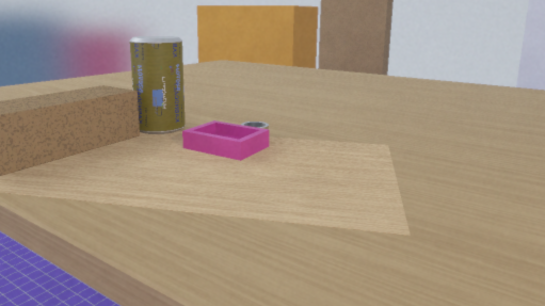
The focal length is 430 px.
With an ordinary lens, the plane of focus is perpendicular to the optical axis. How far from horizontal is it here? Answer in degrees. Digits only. 72
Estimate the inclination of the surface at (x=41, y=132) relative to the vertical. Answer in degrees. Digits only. 0
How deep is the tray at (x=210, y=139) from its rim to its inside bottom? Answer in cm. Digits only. 1.3
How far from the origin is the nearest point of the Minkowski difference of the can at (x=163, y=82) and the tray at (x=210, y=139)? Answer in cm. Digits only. 5.1
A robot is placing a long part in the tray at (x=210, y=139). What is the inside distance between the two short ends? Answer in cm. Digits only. 6.5
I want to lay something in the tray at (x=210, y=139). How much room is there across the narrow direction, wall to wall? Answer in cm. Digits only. 4.5
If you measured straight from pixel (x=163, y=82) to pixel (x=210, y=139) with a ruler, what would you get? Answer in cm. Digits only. 11.4
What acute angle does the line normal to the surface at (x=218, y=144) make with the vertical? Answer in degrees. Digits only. 89
